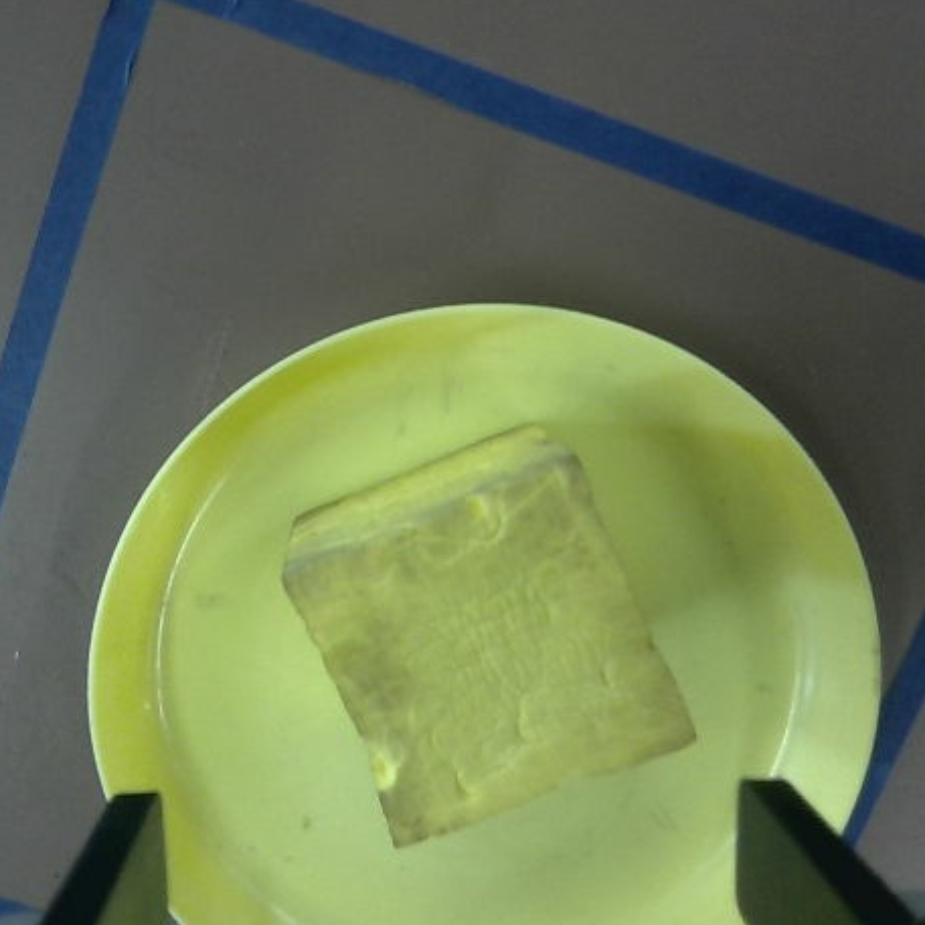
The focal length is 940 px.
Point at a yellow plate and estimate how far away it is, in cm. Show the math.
Position in the image: (217, 711)
Edge pixels: (96, 624), (875, 624)
Size in the image = 875 - 96 = 779 px
True size ~ 18.3 cm
Distance from the camera = focal length * true size / size in the image = 940 * 18.3 / 779 = 22.1 cm
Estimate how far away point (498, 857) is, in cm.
24.3
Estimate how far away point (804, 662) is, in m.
0.230
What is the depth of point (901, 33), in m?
0.213
